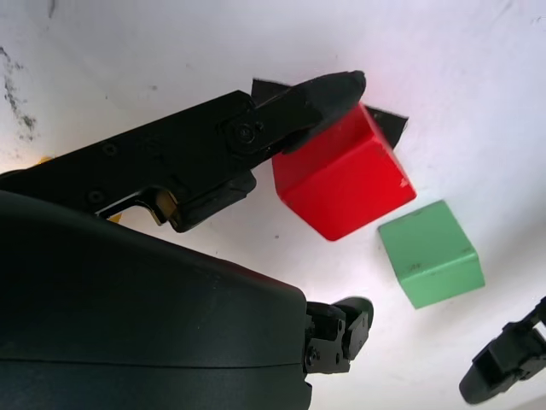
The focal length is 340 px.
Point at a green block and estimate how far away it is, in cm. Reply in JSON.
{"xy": [432, 256], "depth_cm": 20.4}
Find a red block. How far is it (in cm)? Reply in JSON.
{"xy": [344, 179], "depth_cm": 13.6}
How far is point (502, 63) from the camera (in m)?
0.161
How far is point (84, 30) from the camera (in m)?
0.133
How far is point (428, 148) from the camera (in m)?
0.193
